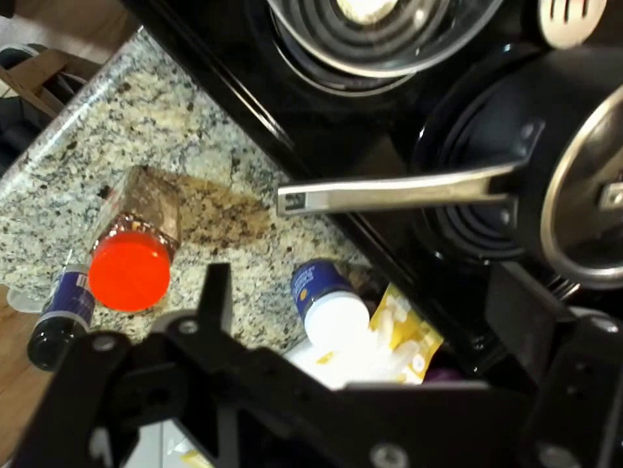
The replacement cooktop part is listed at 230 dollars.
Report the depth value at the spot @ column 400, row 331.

56.0 cm

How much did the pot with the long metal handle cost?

The photo can't show that.

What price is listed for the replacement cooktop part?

230 dollars

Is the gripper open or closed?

It is open.

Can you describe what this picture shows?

A robot gripper is above a speckled kitchen counter holding several bottles and a yellow and white package, next to a black stove with cookware on it.

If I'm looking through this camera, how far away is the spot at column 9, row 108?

71.2 cm

